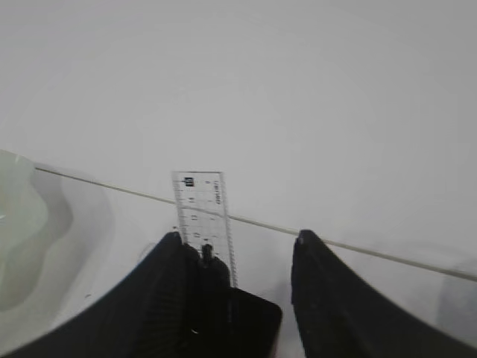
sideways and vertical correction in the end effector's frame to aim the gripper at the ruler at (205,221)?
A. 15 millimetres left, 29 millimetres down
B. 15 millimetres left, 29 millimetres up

A. 15 millimetres left, 29 millimetres down

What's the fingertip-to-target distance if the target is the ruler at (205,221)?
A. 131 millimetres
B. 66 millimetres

B. 66 millimetres

